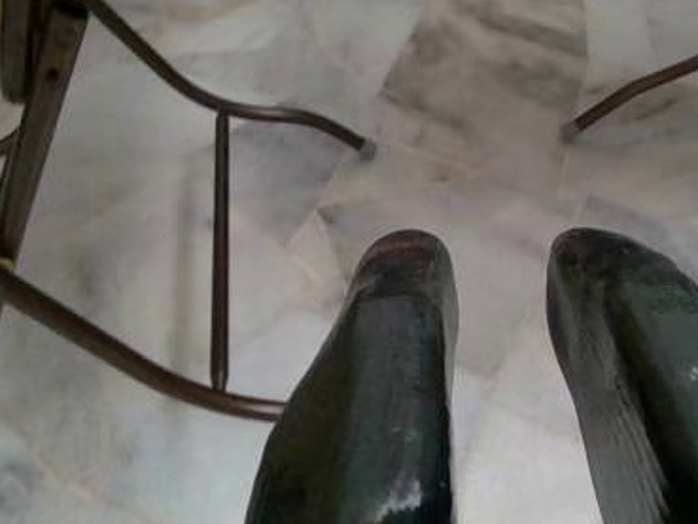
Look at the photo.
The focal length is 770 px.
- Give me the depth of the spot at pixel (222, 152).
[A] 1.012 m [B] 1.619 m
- A
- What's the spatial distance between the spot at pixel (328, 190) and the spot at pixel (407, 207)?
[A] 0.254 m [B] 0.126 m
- B
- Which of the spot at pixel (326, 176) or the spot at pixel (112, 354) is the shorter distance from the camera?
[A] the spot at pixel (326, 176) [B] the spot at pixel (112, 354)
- B
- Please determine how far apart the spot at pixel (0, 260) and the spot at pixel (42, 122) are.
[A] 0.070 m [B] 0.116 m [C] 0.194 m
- B
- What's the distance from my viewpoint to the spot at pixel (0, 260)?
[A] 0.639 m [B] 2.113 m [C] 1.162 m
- A
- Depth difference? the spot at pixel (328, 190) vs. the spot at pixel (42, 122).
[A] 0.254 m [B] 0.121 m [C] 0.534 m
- C
